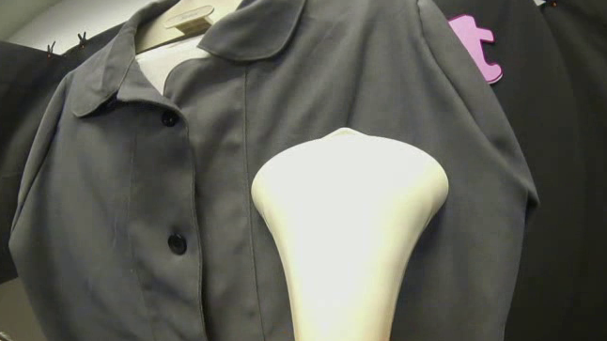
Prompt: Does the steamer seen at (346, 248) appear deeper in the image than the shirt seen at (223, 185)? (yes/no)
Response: No

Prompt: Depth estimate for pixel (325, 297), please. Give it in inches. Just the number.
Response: 4.2

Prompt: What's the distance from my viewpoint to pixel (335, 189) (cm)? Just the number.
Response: 13.0

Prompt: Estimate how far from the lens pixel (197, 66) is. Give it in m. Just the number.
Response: 0.218

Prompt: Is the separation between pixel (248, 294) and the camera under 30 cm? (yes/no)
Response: Yes

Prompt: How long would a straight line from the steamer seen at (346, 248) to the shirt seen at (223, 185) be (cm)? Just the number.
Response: 11.4

